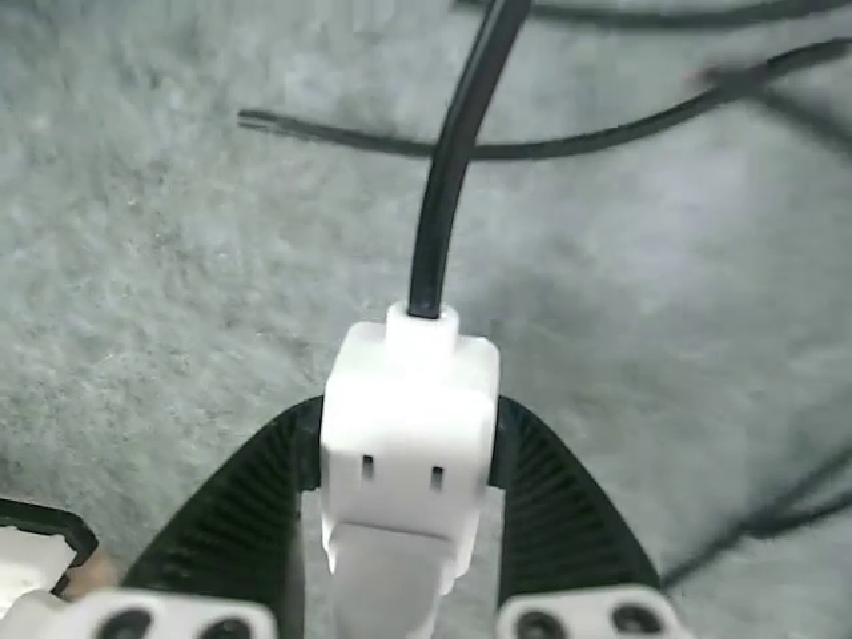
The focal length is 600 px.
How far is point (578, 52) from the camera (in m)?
0.124
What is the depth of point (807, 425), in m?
0.167
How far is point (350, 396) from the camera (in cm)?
11.1
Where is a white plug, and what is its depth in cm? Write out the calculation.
Pixel: (409, 406)
Edges: (322, 465), (486, 480)
Apparent span = √((486 − 322)² + (480 − 465)²) = 165 px
Real span ≈ 3.1 cm
Depth = focal length × real span ÷ apparent span = 600 × 3.1 ÷ 165 = 11.3 cm
